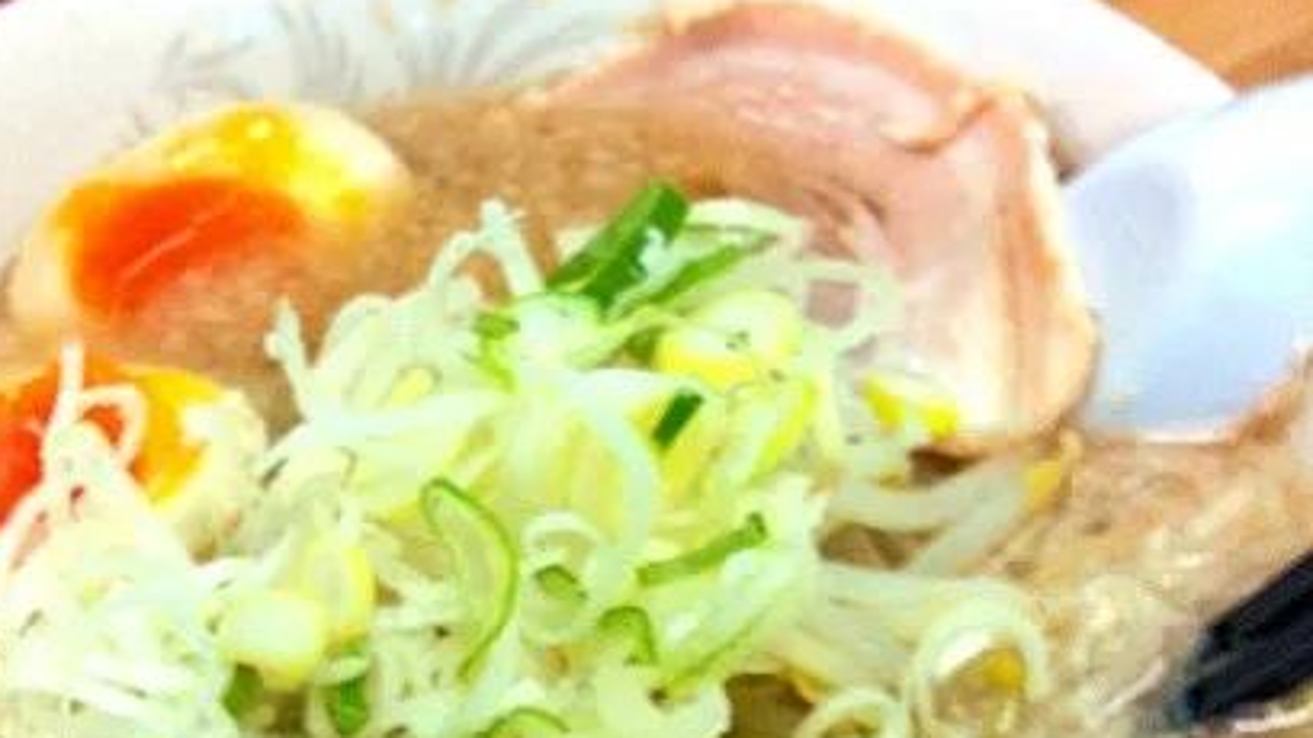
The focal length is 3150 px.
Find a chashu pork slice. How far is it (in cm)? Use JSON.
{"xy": [890, 187], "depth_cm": 38.2}
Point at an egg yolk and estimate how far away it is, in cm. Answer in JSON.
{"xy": [14, 460], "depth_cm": 35.3}
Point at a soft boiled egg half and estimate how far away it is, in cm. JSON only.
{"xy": [4, 463], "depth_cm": 35.3}
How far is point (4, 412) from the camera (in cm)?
35.7
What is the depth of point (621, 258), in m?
0.34
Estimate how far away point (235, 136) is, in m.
0.38
